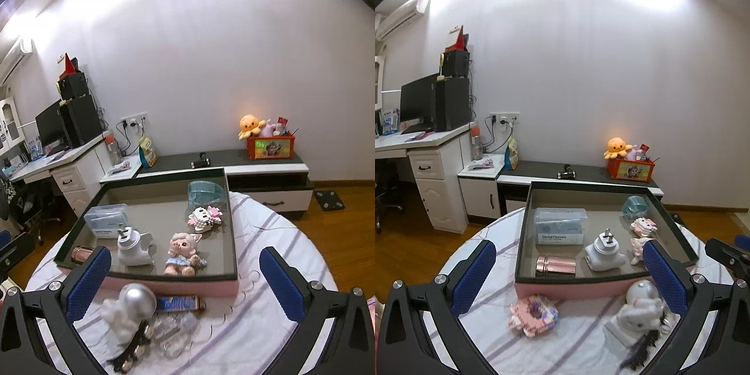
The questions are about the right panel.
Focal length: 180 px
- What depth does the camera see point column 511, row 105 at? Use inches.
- About 48 in.
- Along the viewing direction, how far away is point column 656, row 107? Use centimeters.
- 119 cm, roughly.
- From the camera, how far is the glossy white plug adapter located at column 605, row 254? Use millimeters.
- 238 mm.
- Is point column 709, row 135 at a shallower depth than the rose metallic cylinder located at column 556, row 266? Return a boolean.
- false
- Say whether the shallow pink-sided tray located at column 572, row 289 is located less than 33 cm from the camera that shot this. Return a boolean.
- true
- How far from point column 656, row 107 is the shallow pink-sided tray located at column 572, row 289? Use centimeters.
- Straight line: 147 cm.
